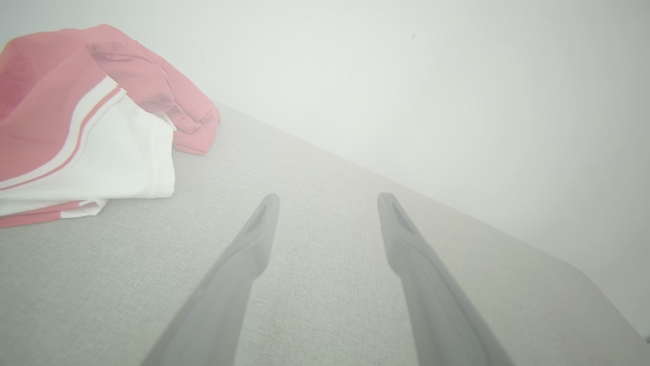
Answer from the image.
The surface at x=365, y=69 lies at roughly 21 in from the camera.
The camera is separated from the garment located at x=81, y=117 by 7 in.
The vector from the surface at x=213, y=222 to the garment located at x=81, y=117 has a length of 5 in.
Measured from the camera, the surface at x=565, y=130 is 22 in away.
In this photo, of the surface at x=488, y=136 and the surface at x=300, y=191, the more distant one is the surface at x=488, y=136.
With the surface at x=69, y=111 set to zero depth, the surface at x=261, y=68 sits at 15 in.
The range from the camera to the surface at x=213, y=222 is 9 in.
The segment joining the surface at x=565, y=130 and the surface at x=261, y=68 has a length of 29 in.
